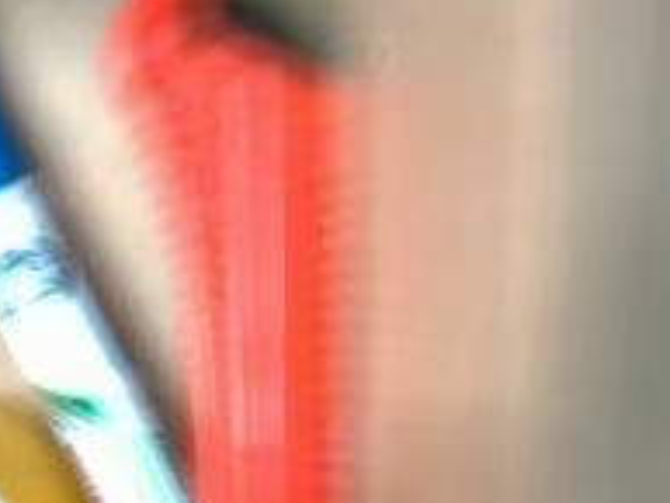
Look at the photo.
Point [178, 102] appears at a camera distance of 18.4 centimeters.
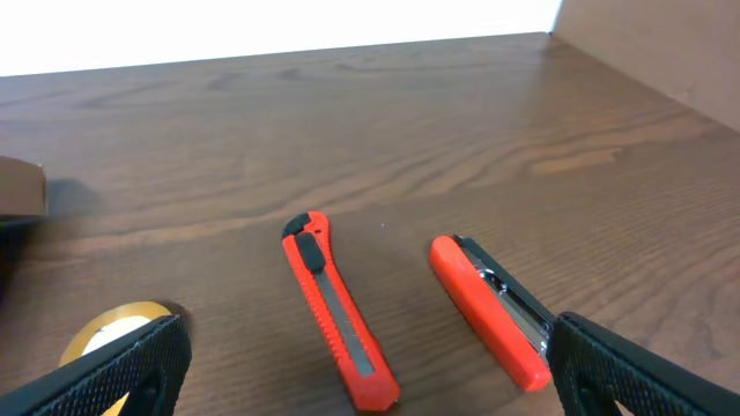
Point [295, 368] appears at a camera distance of 20.7 centimeters.
